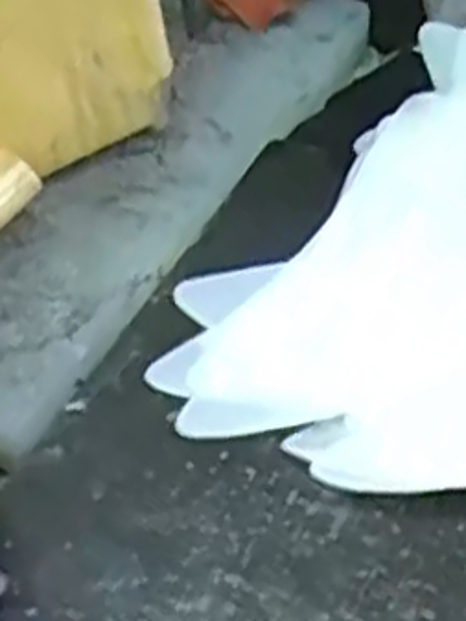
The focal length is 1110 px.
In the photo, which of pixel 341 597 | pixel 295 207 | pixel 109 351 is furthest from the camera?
pixel 295 207

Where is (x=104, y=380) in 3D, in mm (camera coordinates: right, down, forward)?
(-47, 25, 409)

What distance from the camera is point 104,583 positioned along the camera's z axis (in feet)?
1.165

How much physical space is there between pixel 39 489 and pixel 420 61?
10.19 inches

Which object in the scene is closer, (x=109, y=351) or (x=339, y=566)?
(x=339, y=566)

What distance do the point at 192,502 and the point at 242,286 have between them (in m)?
0.097

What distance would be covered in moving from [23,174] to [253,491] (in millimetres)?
153

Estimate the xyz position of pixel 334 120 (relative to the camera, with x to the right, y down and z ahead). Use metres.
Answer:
(0.046, -0.086, 0.501)

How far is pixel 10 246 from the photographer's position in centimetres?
45.3

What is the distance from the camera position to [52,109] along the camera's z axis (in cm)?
45.1

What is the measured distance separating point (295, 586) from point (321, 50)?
27.9 cm

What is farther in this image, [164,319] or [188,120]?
[188,120]

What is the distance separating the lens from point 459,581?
348 millimetres

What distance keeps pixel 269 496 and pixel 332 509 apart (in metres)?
0.021

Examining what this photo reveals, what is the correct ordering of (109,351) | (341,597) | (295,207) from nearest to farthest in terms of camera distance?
(341,597) < (109,351) < (295,207)

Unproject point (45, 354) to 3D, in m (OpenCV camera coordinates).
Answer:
(-0.069, 0.016, 0.417)

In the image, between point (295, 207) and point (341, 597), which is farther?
point (295, 207)

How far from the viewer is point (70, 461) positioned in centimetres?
38.5

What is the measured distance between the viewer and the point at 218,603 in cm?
34.8

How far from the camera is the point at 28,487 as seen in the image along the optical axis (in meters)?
0.379

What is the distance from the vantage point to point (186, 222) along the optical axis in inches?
18.16

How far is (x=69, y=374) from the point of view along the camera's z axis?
16.22 inches

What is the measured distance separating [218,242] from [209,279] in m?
0.023
